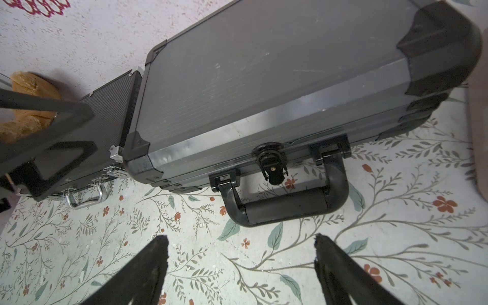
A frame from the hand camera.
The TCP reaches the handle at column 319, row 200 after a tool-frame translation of 8.0 cm to the right, 3.7 cm down and 7.5 cm forward.
